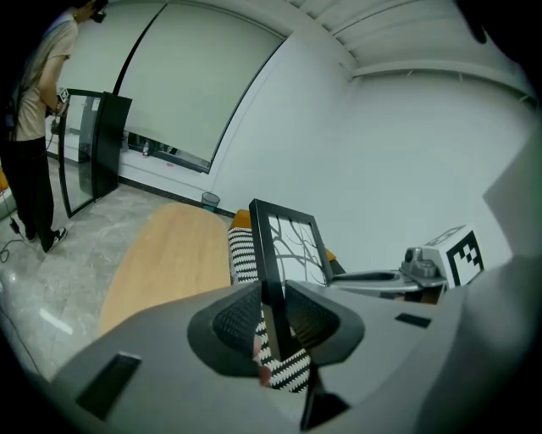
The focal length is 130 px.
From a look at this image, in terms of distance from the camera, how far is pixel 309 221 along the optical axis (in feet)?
0.547

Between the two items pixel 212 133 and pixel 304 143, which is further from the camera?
pixel 304 143

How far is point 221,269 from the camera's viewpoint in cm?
56.2

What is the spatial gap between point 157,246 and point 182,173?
1.168 m

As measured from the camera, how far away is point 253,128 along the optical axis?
120.5 cm

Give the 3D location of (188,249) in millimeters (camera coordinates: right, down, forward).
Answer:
(-394, 154, 538)

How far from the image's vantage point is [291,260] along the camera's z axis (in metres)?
0.132

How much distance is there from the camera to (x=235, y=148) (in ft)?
4.130

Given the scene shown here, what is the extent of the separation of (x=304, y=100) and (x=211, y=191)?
5.011 feet

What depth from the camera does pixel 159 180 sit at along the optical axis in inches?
43.81

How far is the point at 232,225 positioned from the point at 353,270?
964 mm

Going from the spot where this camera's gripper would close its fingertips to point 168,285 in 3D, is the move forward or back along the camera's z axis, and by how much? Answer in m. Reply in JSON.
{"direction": "forward", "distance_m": 0.253}

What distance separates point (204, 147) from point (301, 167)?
1122 mm

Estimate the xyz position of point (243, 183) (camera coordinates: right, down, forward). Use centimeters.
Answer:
(-33.1, -40.4, 147.5)

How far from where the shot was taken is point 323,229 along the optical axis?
1030 mm

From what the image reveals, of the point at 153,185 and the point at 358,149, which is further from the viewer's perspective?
the point at 153,185

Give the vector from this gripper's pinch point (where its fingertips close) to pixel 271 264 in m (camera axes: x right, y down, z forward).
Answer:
(-0.008, -0.008, 0.008)

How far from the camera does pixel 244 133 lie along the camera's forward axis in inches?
47.49

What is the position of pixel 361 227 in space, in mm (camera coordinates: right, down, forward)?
(638, 73, 795)

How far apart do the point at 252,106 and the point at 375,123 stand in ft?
4.007

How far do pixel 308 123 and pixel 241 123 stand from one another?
76.6 cm

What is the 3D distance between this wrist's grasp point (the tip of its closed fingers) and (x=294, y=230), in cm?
5.9

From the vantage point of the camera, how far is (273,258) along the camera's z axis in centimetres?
12.2

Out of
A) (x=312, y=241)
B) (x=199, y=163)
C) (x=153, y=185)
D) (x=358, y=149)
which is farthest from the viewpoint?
(x=199, y=163)

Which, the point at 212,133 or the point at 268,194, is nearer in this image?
the point at 212,133

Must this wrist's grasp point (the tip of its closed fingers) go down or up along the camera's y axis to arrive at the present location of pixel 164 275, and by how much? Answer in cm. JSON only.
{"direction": "down", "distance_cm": 17.1}

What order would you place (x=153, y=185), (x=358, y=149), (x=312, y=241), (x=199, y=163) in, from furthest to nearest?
(x=199, y=163) > (x=153, y=185) > (x=358, y=149) > (x=312, y=241)
